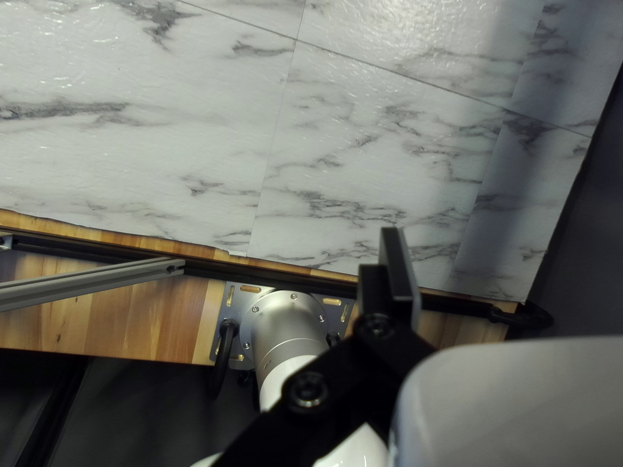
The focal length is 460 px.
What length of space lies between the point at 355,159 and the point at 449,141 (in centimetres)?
13.7

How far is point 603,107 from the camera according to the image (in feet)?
2.142

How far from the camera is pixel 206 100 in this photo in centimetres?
54.3

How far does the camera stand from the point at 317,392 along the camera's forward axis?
94 millimetres

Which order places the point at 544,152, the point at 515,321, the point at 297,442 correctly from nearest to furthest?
1. the point at 297,442
2. the point at 544,152
3. the point at 515,321

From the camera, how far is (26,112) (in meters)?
0.511

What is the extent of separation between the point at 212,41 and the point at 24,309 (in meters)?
0.397

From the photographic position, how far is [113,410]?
3.160ft

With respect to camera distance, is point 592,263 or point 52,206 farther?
point 592,263

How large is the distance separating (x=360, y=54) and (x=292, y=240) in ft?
0.828

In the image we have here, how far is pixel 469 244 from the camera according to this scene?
676 mm

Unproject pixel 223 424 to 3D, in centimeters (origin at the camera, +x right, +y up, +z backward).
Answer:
(-18.5, -40.3, -96.8)

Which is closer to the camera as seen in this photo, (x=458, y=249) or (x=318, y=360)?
(x=318, y=360)

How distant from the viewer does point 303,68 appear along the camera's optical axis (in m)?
0.554

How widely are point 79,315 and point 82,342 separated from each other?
39 millimetres

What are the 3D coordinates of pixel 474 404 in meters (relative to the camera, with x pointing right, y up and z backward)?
(0.025, -0.026, -0.068)

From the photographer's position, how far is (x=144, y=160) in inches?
21.62

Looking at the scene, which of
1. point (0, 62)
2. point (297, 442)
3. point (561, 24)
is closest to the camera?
point (297, 442)

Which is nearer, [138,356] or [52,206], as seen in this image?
[52,206]

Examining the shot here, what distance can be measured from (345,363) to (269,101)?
49.7 cm

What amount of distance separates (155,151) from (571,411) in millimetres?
546

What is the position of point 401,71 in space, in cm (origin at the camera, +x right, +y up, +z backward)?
(11.5, 20.7, -57.8)

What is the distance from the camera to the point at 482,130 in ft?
2.047
